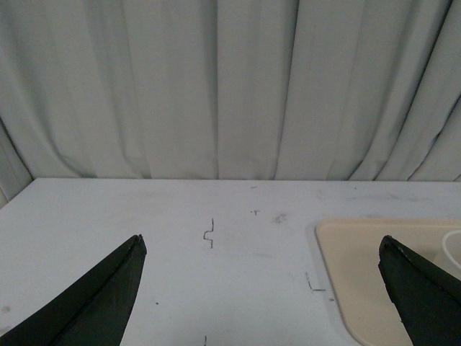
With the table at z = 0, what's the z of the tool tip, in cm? Roughly 26.1 centimeters
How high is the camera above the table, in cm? Roughly 33.3 centimeters
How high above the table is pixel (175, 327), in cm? Roughly 0.0 centimeters
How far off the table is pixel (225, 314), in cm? Roughly 0.0 centimeters
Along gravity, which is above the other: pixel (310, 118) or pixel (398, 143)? Pixel (310, 118)
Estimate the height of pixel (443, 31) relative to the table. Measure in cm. Roughly 29.4 centimeters
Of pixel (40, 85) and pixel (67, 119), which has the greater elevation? Pixel (40, 85)
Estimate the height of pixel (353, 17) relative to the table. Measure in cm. Roughly 31.4 centimeters
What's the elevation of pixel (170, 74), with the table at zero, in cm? Roughly 22.8 centimeters
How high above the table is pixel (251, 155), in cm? Roughly 6.7 centimeters
